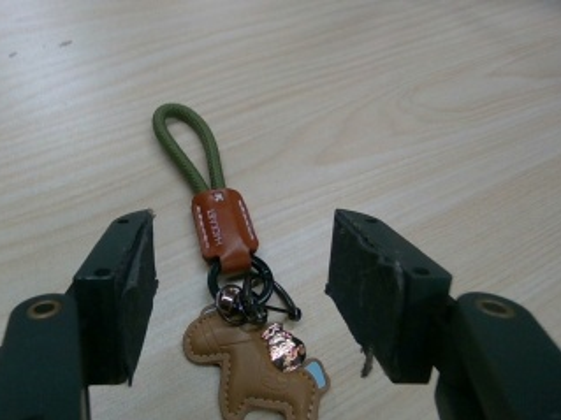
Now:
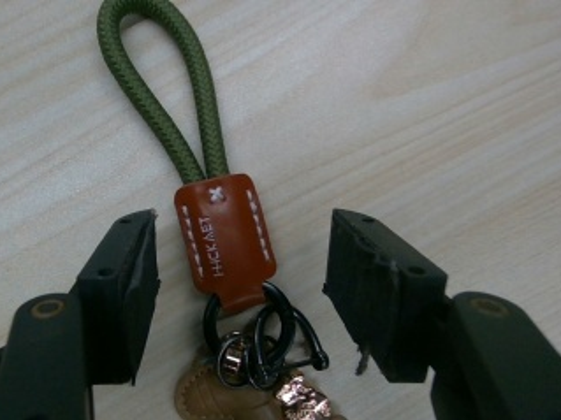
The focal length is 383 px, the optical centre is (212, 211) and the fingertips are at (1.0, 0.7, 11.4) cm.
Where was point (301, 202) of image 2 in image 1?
[274, 217]
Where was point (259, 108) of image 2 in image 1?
[246, 167]
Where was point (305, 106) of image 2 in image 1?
[274, 166]
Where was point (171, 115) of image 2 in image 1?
[191, 161]
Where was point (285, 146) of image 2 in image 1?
[263, 185]
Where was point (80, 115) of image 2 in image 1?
[131, 165]
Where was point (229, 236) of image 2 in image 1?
[227, 221]
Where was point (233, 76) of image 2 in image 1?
[231, 150]
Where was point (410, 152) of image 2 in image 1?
[344, 193]
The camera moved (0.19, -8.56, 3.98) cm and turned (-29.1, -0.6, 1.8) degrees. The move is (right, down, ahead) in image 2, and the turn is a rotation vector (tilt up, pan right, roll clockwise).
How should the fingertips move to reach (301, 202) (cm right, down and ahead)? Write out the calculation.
Same point in image 1: (274, 217)
Lens distortion: small
Corrected for the turn = (274, 217) rotated by (29.1, 0.6, -1.8) degrees = (284, 3)
Shift in y = 3 − 202 = -199 px
Pixels from centre = 3 − 211 = -208 px
Depth = (focal length × move down − pixels from centre × move ahead) / shift = (383 × (-8.56) − (-208) × 3.98) / (-199) = (-3278.48 − (-827.84)) / (-199) = -2450.64 / (-199) = 12.3 cm
Right of the camera = (x − centre x) × depth / focal length = (301 − 212) × 12.3 / 383 = 2.9 cm
Down from the camera = (y − centre y) × depth / focal length = (202 − 211) × 12.3 / 383 = -0.3 cm
Offset = (right, down, depth) − fingertips = (2.9, -0.3, 12.3) − (1.0, 0.7, 11.4) = (1.9, -1.0, 0.9) cm
Would the fingertips close on that exact spot? maybe
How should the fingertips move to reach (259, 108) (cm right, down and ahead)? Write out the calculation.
Same point in image 1: (246, 167)
Lens distortion: small
Corrected for the turn = (246, 167) rotated by (29.1, 0.6, -1.8) degrees = (253, -65)
Shift in y = -65 − 108 = -173 px
Pixels from centre = -65 − 211 = -276 px
Depth = (focal length × move down − pixels from centre × move ahead) / shift = (383 × (-8.56) − (-276) × 3.98) / (-173) = (-3278.48 − (-1098.48)) / (-173) = -2180 / (-173) = 12.6 cm
Right of the camera = (x − centre x) × depth / focal length = (259 − 212) × 12.6 / 383 = 1.5 cm
Down from the camera = (y − centre y) × depth / focal length = (108 − 211) × 12.6 / 383 = -3.4 cm
Offset = (right, down, depth) − fingertips = (1.5, -3.4, 12.6) − (1.0, 0.7, 11.4) = (0.5, -4.1, 1.2) cm
Would the fingertips close on that exact spot? no
